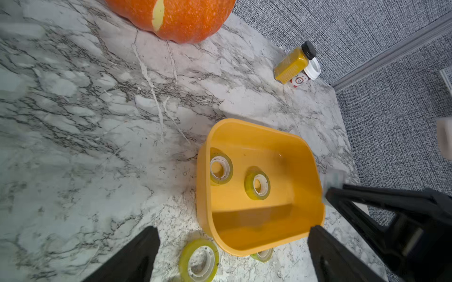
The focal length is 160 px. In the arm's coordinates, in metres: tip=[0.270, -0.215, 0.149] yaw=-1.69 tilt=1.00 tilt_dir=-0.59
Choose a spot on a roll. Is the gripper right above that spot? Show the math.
Roll: at (256, 178)
Going straight down, the gripper lands at: (169, 222)
Offset right in the image: about 0.139 m
Offset up in the image: about 0.061 m
Image right, in the arm's axes = (cos(yaw), sin(yaw)) = (cos(-1.69), sin(-1.69)) = (-0.119, -0.993)
Image up, in the arm's axes = (-sin(yaw), cos(yaw)) = (0.993, -0.119)
Move = offset right * image right + offset up * image up = 0.139 * (-0.119, -0.993) + 0.061 * (0.993, -0.119) = (0.044, -0.145) m
New position = tip + move = (0.270, -0.215) + (0.044, -0.145) = (0.314, -0.360) m
Distance to move = sqrt(0.044^2 + (-0.145)^2) = 0.152 m
Lined up (within 0.02 m)? 0.152 >= 0.02, so no
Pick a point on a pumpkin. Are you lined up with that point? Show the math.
Pumpkin: at (181, 21)
Going straight down, the gripper lands at: (169, 222)
Offset right in the image: about -0.034 m (measured parallel to the ground, though from here the point appears right of the landing spot)
Offset up in the image: about 0.238 m
Image right, in the arm's axes = (cos(yaw), sin(yaw)) = (cos(-1.69), sin(-1.69)) = (-0.119, -0.993)
Image up, in the arm's axes = (-sin(yaw), cos(yaw)) = (0.993, -0.119)
Move = offset right * image right + offset up * image up = -0.034 * (-0.119, -0.993) + 0.238 * (0.993, -0.119) = (0.240, 0.005) m
New position = tip + move = (0.270, -0.215) + (0.240, 0.005) = (0.510, -0.210) m
Distance to move = sqrt(0.240^2 + 0.005^2) = 0.240 m
Lined up (within 0.02 m)? 0.240 >= 0.02, so no
